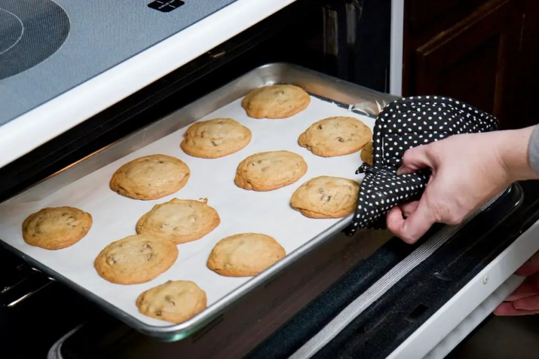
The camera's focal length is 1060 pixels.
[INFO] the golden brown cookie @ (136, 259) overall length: 7.9 cm
